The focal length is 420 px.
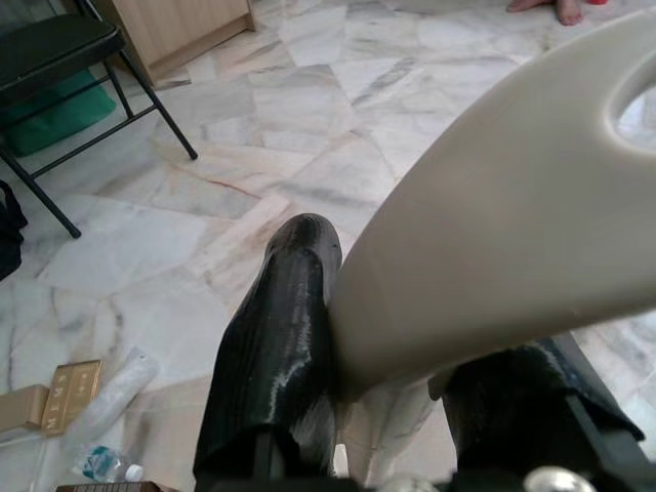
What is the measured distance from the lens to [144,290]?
953 mm

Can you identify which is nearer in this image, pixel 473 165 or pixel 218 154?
pixel 473 165

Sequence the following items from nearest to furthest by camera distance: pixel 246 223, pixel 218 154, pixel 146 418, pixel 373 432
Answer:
pixel 373 432
pixel 146 418
pixel 246 223
pixel 218 154

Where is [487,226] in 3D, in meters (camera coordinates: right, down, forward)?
(0.027, -0.003, 0.068)

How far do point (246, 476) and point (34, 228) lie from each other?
4.361 ft

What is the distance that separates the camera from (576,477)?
0.061m

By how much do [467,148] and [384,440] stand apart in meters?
0.065

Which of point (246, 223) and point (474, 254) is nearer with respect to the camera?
point (474, 254)

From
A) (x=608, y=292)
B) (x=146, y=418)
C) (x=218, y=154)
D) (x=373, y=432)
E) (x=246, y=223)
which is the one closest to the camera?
(x=608, y=292)

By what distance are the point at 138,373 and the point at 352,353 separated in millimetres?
859

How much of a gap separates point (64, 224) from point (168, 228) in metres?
0.270

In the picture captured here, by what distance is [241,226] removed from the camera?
105.2 cm

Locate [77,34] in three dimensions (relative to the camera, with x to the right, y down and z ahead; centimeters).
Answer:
(-59.3, -49.0, 96.0)

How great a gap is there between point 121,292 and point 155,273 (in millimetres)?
86

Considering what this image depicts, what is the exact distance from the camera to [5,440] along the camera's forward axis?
770 millimetres

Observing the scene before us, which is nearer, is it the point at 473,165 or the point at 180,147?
the point at 473,165

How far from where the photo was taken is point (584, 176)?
0.060 metres

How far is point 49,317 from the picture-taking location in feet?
3.061

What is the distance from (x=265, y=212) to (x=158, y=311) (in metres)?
0.356

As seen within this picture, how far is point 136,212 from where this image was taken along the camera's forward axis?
111.8 cm

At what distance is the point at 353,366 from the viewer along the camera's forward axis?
0.220 ft

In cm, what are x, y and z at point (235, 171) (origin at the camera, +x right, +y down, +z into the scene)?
(-27.0, -20.3, 118.8)

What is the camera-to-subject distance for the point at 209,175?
3.889 feet
